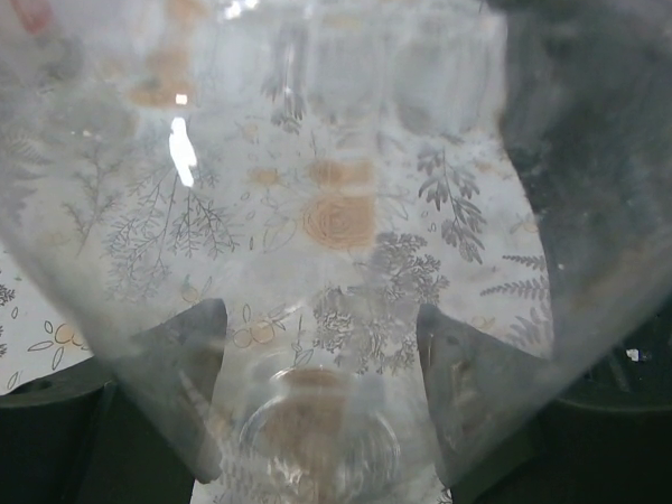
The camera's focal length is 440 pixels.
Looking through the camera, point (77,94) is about 26.6 cm away.
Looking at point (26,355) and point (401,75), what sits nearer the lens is point (26,355).
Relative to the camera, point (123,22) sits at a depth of 29.7 cm.
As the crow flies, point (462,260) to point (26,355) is 21.3 cm.
